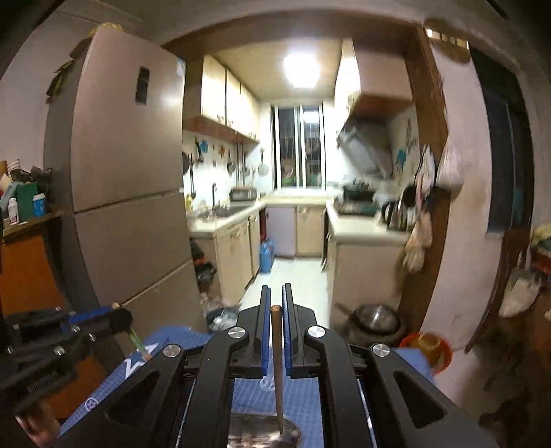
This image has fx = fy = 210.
**What's the 3D distance the surface at (x=280, y=146) to the surface at (x=392, y=110)? Say it as you would aloud.**
two hundred eight centimetres

**How much more distant than the surface at (x=227, y=102) is the surface at (x=280, y=146)? Say it as you would aloud.**
one hundred thirty-one centimetres

**Would you say the surface at (x=159, y=136) sits under 50 centimetres away from the camera?**
no

**Which is farther away in this picture, the surface at (x=352, y=376) or the surface at (x=392, y=110)?**
the surface at (x=392, y=110)

**What's the camera's distance to the surface at (x=398, y=174)? Say it as you would aloud.**
one hundred forty-six centimetres

**Could you estimate how far the surface at (x=130, y=360) is from the camera? Say it as you would aloud.**
forty centimetres

**In the actual world, the surface at (x=130, y=360) is how far from the surface at (x=227, y=102)? Say it as you would aloud.**
two hundred eleven centimetres

